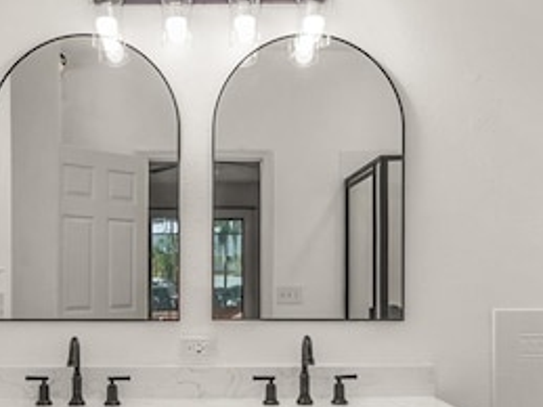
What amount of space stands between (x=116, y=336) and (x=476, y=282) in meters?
1.10

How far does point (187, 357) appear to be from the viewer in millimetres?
2256

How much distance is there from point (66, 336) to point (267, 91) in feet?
3.14

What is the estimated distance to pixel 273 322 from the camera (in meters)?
2.29

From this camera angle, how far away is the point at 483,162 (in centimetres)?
239

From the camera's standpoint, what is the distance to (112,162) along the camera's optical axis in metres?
2.28

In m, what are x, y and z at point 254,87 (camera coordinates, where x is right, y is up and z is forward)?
(-0.06, 0.35, 2.34)

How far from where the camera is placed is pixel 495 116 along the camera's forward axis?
2.41m

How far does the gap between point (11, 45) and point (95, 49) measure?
10.1 inches

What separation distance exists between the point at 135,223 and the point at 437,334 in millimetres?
972

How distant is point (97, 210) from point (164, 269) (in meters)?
0.27

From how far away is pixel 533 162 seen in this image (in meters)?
2.40

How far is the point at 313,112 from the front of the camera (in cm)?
236

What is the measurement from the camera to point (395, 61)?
7.90 feet

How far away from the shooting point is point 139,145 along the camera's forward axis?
230 cm

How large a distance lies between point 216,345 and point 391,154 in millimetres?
777

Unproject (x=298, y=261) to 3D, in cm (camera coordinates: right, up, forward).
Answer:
(8, -18, 230)

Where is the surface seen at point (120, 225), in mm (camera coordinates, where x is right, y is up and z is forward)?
(-456, -67, 2262)
